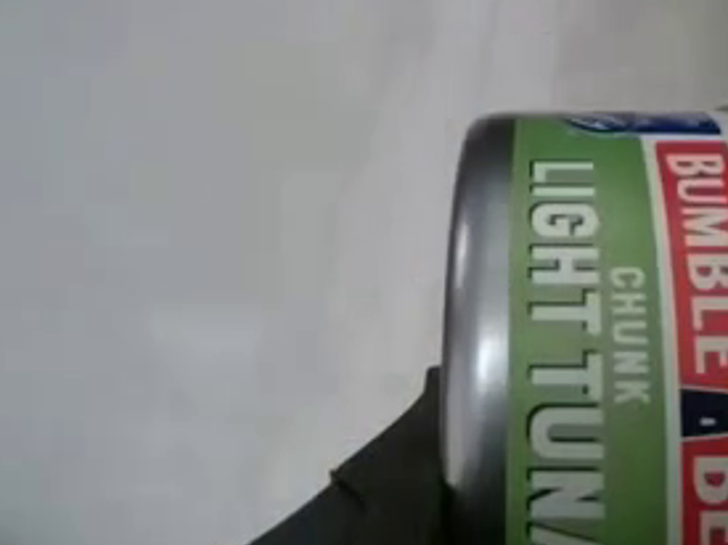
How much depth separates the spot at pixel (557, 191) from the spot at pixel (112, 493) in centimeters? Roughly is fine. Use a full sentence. How much farther the spot at pixel (112, 493) is than the spot at pixel (557, 191) from the camera: 21 cm.
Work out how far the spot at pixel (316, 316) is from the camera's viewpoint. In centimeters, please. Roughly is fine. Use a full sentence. From the lens, the spot at pixel (316, 316) is about 33 cm away.
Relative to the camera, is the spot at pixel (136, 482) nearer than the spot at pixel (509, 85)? Yes.
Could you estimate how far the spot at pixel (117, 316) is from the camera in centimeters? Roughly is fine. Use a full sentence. The distance between the camera and the spot at pixel (117, 316) comes out to 34 cm.
